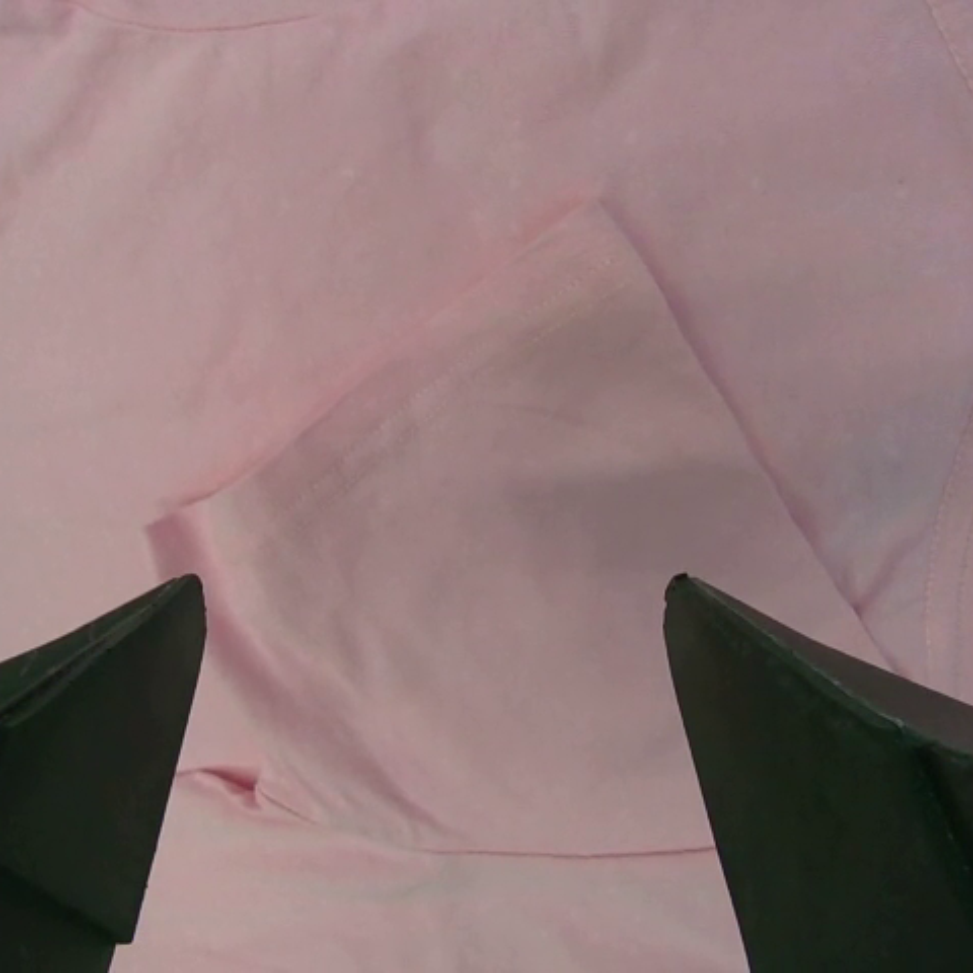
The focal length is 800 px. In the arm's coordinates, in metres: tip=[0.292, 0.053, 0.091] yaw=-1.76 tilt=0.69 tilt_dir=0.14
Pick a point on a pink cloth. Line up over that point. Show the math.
Pink cloth: pixel (457, 323)
Spot straight below the gripper: (510, 497)
Offset right in the picture: about -0.014 m
Offset up in the picture: about 0.048 m
Picture right, in the arm's axes = (cos(yaw), sin(yaw)) = (cos(-1.76), sin(-1.76)) = (-0.188, -0.982)
Picture up, in the arm's axes = (-sin(yaw), cos(yaw)) = (0.982, -0.188)
Move = offset right * picture right + offset up * picture up = -0.014 * (-0.188, -0.982) + 0.048 * (0.982, -0.188) = (0.050, 0.005) m
New position = tip + move = (0.292, 0.053) + (0.050, 0.005) = (0.342, 0.058) m
Length of the move = sqrt(0.050^2 + 0.005^2) = 0.050 m
Lined up before moving (within 0.02 m)? 0.050 >= 0.02, so no
